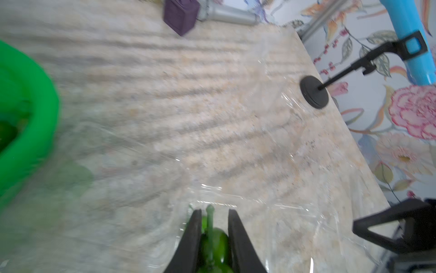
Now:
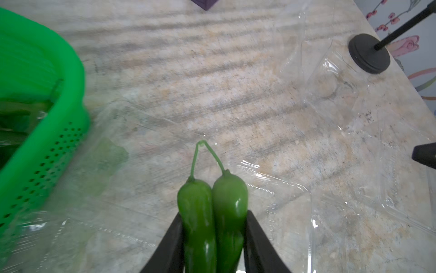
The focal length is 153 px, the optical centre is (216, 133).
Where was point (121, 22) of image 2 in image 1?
[90, 34]
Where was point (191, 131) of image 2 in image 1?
[157, 153]
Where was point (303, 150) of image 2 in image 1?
[261, 173]
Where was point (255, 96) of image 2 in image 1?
[222, 121]
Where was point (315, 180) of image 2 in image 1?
[270, 199]
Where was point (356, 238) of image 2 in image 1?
[300, 251]
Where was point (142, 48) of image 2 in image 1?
[111, 63]
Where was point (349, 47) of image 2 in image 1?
[300, 84]
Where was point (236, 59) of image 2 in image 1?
[206, 85]
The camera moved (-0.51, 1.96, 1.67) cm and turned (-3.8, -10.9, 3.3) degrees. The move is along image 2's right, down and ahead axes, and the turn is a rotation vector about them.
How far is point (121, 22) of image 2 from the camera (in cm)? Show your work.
Match in image 1: (90, 34)
Lens distortion: small, but non-square pixels can throw off triangulation
Depth by eye ≈ 27.9 cm
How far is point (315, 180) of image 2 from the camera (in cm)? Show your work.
Match in image 1: (270, 199)
Lens distortion: small
With the camera's turn undone = (270, 199) rotated by (3.8, 10.9, -3.3) degrees = (307, 189)
Disparity in y = 189 − 180 = 9 px, too small to triangulate
Depth by eye ≈ 26.9 cm
